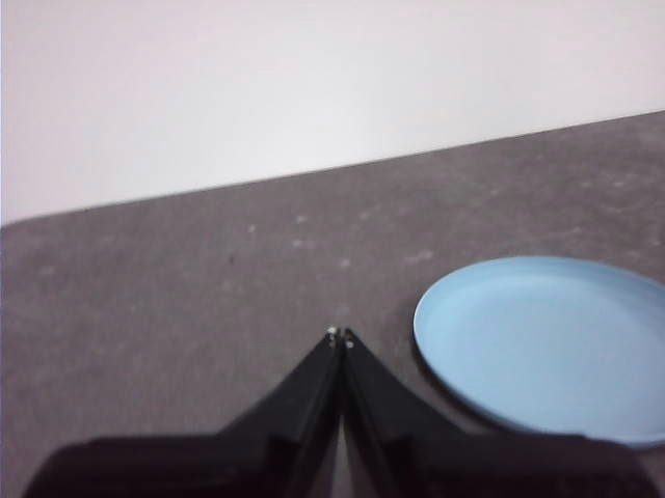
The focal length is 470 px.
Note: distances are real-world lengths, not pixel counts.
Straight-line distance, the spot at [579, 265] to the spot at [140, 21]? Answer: The distance is about 24.8 inches.
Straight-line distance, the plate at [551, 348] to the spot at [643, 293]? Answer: The distance is about 3.8 inches.
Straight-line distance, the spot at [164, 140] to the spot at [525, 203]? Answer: The distance is about 20.8 inches.
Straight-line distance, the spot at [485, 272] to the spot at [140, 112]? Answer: The distance is about 21.9 inches.
